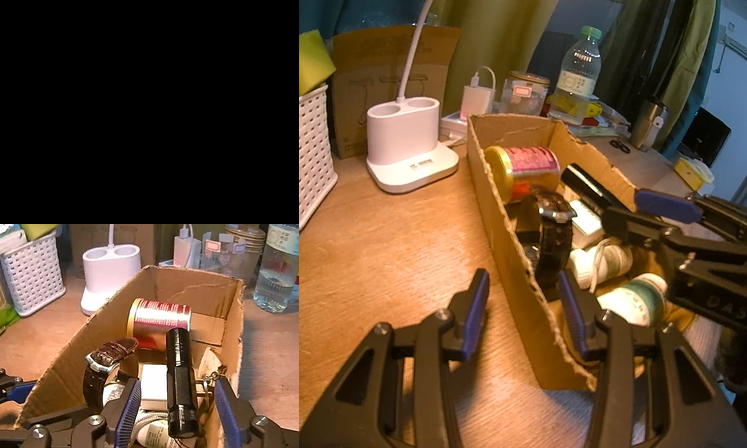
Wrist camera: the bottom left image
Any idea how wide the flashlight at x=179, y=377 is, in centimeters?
1.9 centimeters
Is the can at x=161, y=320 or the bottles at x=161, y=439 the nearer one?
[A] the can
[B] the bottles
B
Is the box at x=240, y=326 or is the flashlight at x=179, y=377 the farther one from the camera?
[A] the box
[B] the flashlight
A
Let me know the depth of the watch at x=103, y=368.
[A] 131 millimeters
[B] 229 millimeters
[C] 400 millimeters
A
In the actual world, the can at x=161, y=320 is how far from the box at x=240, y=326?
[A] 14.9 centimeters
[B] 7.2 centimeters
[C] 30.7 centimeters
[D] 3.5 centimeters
B
